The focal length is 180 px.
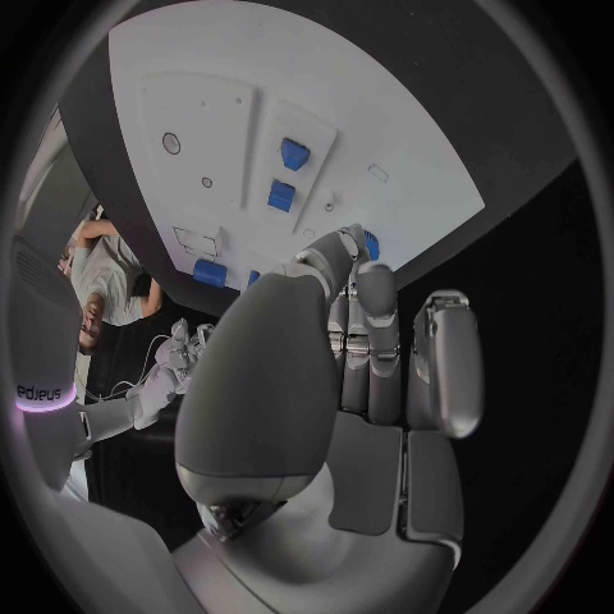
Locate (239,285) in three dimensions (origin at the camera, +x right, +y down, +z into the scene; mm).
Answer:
(-149, -40, 360)

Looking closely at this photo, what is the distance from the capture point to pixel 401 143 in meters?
0.106

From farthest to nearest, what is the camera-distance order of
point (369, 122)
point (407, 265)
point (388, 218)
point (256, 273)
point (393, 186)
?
point (256, 273) > point (407, 265) > point (388, 218) > point (393, 186) > point (369, 122)

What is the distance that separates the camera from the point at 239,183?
0.504 feet

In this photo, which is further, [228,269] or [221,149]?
[228,269]

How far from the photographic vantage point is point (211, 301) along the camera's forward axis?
51.9 cm

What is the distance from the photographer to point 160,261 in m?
0.333

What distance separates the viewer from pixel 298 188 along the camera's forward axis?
0.508 feet

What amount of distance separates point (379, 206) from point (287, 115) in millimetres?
113

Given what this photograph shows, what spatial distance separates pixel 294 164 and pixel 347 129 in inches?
1.89

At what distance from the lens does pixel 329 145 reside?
11.6 centimetres

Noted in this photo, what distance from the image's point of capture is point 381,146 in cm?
11.2

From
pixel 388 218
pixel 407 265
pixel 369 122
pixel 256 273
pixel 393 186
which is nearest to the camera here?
pixel 369 122

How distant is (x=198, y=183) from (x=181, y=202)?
4.9cm

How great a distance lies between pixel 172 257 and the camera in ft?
0.987

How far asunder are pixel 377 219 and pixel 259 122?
0.142 meters

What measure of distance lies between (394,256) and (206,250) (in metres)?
0.273

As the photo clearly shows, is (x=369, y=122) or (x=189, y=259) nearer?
(x=369, y=122)

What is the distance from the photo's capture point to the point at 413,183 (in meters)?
0.130

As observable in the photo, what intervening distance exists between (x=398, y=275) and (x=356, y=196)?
134 millimetres

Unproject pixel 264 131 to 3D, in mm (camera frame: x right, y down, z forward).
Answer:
(-37, -117, 113)

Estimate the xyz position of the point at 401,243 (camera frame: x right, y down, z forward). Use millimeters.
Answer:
(116, -66, 195)

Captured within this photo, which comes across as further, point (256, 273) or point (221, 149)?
point (256, 273)
